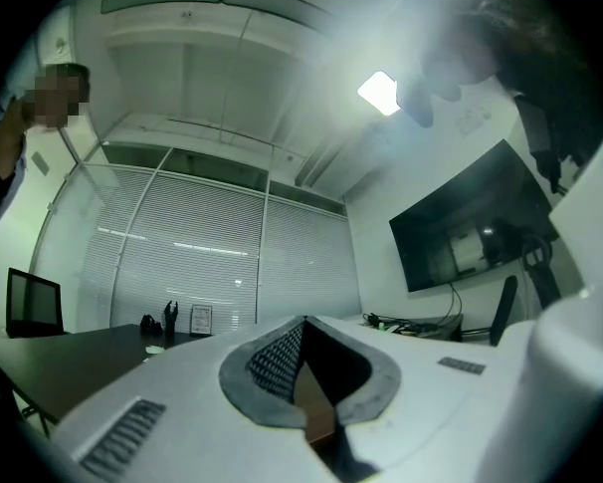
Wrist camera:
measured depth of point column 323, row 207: 2.17 metres
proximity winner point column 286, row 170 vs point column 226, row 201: point column 226, row 201
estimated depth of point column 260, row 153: 1.98 metres
